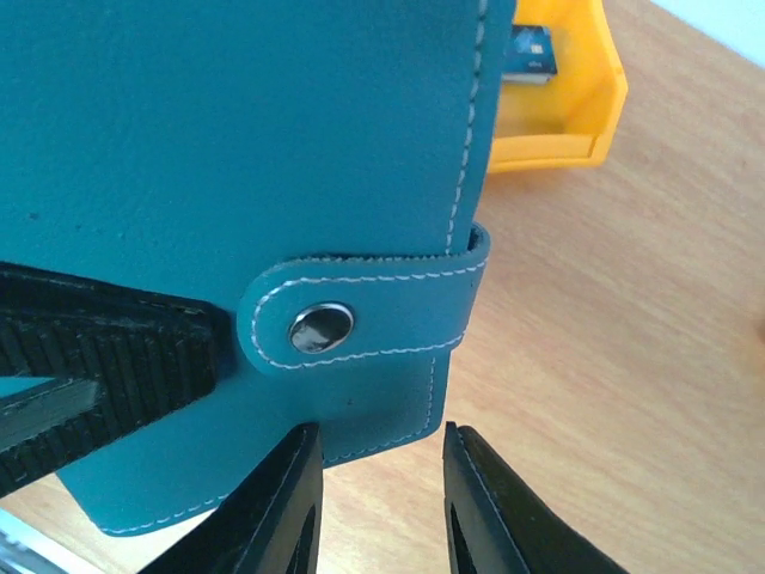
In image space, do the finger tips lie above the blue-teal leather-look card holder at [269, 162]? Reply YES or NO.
NO.
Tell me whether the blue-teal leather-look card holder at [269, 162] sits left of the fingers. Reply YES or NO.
YES.
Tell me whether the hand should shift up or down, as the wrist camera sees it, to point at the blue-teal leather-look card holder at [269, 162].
up
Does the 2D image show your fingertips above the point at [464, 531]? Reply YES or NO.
YES.
